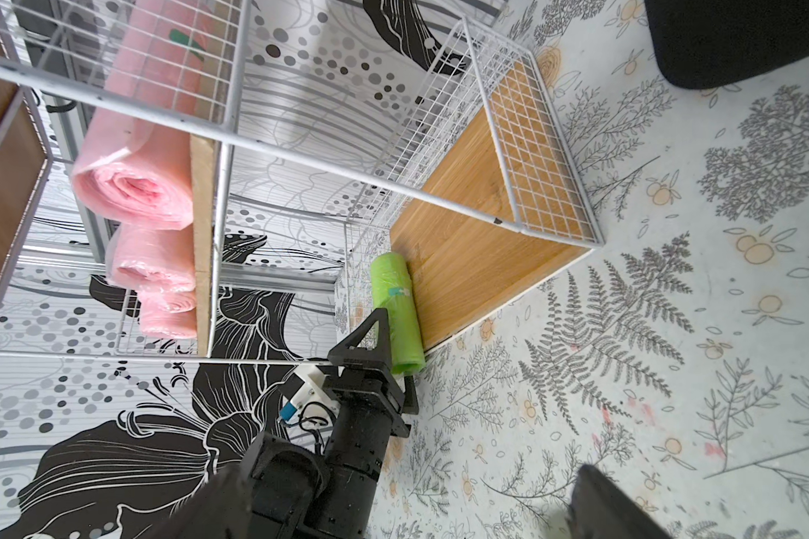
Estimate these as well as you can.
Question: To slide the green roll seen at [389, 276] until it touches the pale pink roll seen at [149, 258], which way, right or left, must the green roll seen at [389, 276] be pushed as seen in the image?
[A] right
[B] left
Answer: B

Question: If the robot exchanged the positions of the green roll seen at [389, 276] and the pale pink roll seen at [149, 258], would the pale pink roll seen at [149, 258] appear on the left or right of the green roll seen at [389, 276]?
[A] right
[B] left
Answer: A

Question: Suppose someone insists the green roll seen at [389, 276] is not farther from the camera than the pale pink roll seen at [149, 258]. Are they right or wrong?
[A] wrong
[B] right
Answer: A

